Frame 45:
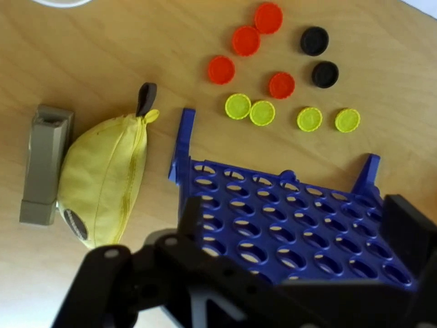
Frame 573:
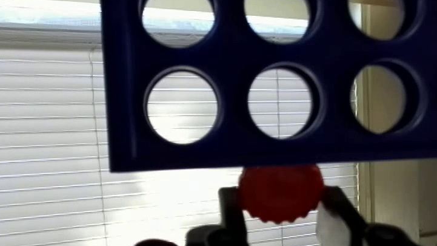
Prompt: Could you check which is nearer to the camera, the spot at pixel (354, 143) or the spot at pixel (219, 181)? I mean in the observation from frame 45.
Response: the spot at pixel (219, 181)

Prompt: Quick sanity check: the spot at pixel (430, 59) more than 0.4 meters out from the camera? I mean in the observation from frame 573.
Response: no

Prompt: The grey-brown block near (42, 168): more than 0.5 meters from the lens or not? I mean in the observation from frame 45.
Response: no

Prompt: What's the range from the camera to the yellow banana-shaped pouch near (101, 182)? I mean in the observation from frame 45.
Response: 0.401 meters

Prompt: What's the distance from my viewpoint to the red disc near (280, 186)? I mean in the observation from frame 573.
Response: 0.152 meters

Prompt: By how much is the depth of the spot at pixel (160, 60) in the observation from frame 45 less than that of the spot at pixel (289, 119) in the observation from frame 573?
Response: 0.407 meters

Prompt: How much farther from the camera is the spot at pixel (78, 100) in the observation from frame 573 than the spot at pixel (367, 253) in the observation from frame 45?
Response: 0.378 meters

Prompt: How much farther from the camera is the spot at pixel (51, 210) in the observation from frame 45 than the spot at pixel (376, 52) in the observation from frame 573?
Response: 0.254 meters

